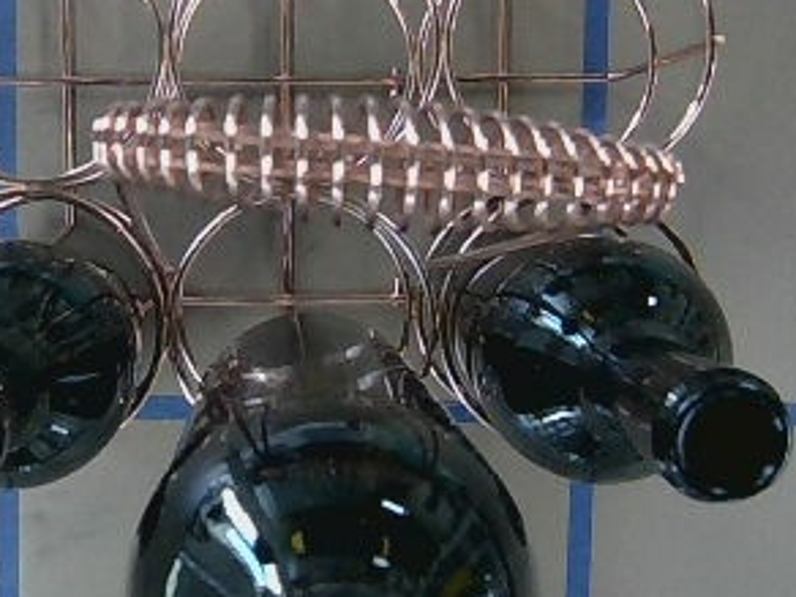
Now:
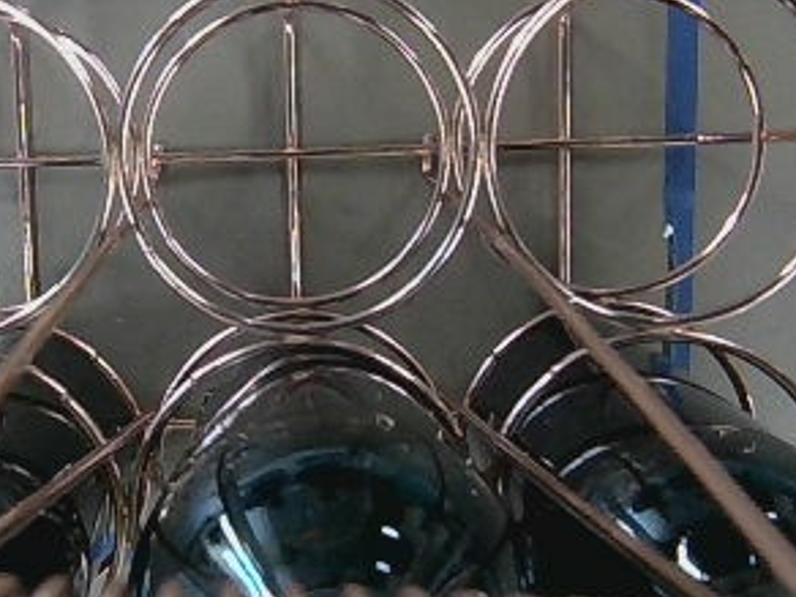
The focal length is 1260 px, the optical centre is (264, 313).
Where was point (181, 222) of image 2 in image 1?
hidden
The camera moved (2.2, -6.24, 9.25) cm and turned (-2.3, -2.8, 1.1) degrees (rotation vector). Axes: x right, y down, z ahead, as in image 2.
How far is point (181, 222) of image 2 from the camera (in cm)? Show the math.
Match in image 1: hidden, so can't triangulate
Depth ≈ 41.6 cm
